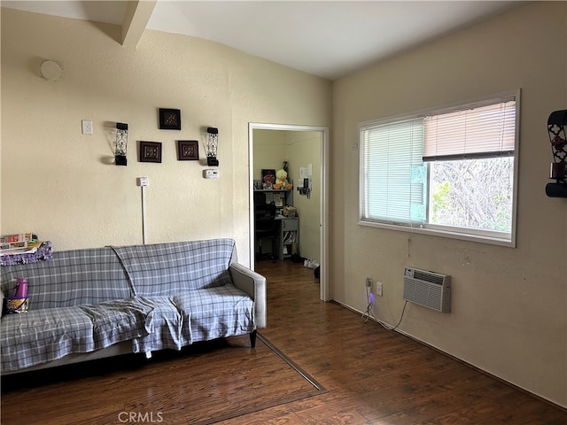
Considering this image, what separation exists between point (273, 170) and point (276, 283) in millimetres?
2459

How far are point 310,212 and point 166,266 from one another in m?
3.32

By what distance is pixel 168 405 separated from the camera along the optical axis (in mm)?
2453

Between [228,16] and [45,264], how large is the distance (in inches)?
94.8

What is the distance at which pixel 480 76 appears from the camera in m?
2.82

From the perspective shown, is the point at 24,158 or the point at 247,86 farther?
the point at 247,86

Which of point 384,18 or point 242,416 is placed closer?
point 242,416

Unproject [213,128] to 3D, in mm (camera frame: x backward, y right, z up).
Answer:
(-3840, -663, 799)

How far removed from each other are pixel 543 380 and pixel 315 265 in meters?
3.80

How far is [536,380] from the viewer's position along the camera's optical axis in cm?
255

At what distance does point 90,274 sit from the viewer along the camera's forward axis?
3.20 m

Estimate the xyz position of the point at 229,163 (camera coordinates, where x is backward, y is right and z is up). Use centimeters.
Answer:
(-396, -54, 48)

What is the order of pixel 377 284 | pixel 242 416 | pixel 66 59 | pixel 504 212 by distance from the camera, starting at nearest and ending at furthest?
pixel 242 416 → pixel 504 212 → pixel 66 59 → pixel 377 284

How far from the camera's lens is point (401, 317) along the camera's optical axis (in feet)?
11.9

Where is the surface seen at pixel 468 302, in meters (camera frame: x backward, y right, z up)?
(-2.99, 1.37, -0.67)

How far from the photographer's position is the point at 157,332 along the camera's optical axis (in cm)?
289

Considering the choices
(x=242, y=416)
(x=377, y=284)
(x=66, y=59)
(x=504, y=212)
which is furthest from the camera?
(x=377, y=284)

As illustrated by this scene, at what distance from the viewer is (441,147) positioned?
3205 mm

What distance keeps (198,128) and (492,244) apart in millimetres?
2668

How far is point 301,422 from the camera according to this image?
228 cm

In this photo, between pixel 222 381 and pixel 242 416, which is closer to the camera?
pixel 242 416

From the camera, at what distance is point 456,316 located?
3.09 m

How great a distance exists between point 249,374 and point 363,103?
269cm
